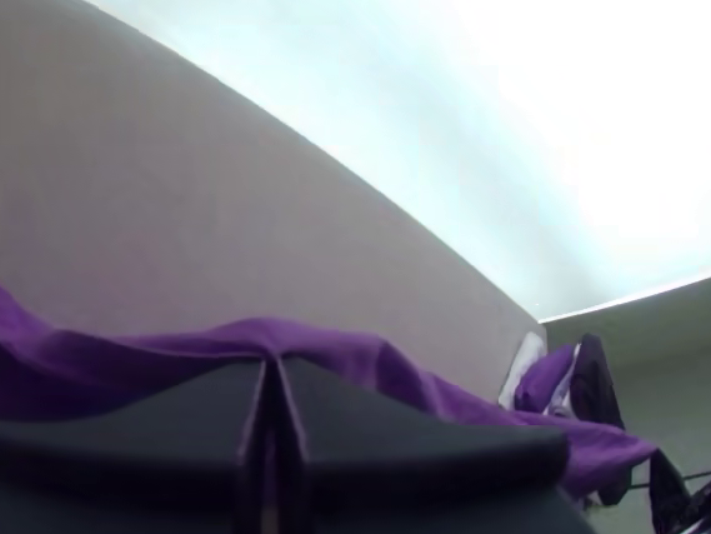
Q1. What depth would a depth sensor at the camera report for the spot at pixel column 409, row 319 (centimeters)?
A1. about 49.8 centimetres

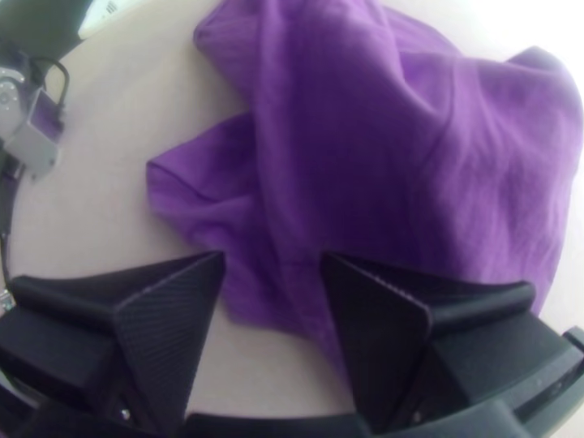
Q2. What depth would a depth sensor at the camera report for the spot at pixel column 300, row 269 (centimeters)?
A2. about 12.6 centimetres

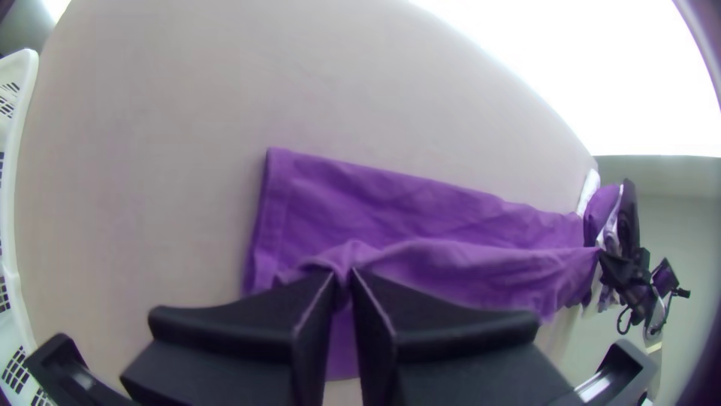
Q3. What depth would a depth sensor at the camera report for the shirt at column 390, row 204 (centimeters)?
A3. about 20.7 centimetres

